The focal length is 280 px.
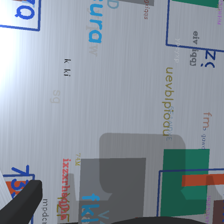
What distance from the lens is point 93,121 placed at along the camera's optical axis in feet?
0.731

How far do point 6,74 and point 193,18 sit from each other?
0.526 ft

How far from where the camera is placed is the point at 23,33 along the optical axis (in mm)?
206

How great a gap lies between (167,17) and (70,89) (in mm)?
101

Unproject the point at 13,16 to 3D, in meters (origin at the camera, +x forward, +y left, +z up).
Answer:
(0.204, 0.071, 0.068)

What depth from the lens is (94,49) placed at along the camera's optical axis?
0.220 meters

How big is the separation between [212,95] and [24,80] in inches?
6.32

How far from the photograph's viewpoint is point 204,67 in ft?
0.806

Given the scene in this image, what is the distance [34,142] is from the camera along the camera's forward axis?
212 millimetres

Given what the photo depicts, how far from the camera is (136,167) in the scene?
0.234 metres

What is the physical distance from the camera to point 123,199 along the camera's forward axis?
23.3cm

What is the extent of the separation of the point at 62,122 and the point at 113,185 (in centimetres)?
6.6

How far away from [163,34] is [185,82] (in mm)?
45

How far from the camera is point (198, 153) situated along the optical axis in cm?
24.9

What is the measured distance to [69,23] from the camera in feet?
0.702

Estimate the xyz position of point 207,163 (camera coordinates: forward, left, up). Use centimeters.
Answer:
(25.2, -8.7, -4.7)

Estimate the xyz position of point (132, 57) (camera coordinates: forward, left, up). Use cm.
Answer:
(22.8, -1.7, 4.4)
